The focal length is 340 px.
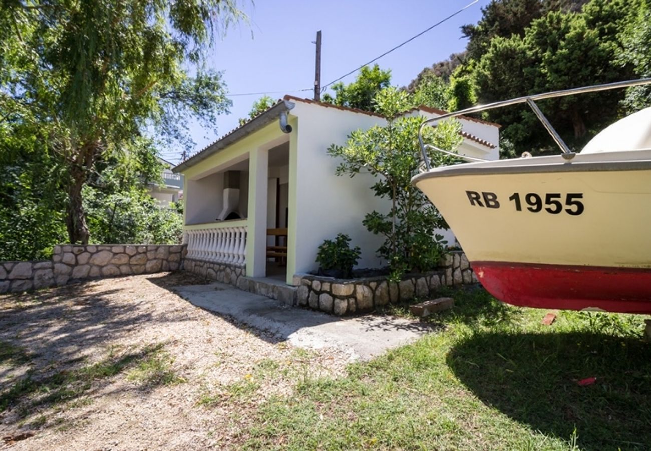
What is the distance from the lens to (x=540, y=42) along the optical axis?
16.9 meters

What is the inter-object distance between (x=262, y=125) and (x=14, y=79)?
4394mm

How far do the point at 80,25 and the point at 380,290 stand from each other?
515 centimetres

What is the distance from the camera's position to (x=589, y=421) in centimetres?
195

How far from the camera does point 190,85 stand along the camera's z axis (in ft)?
38.0

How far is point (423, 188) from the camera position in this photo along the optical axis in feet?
10.4

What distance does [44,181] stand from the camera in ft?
27.5

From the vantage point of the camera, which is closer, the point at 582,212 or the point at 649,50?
the point at 582,212

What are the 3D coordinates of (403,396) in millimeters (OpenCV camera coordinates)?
(514, 1125, 2273)

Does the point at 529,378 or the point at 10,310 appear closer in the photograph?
the point at 529,378

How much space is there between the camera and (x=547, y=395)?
87.0 inches

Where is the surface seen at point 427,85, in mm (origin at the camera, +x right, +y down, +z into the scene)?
(6533, -8973, 22094)

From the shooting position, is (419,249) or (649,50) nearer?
(419,249)

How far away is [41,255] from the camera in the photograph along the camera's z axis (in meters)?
7.38

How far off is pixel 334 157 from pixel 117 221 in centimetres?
743

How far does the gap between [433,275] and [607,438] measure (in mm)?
3534

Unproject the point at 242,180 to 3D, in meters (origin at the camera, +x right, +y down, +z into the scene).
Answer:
(-2.31, -1.26, 9.60)

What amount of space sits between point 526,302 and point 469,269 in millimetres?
3099

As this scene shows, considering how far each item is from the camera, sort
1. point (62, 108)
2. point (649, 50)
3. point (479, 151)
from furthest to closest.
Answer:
1. point (649, 50)
2. point (479, 151)
3. point (62, 108)

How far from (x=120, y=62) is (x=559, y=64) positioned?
17770mm

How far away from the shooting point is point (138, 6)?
4.87 metres

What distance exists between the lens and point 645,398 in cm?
214

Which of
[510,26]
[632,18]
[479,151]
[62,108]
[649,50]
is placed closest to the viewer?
[62,108]
